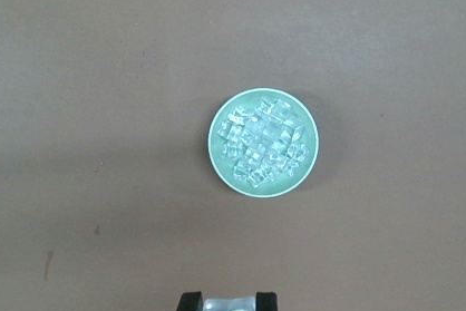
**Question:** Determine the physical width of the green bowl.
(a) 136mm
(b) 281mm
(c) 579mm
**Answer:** (a)

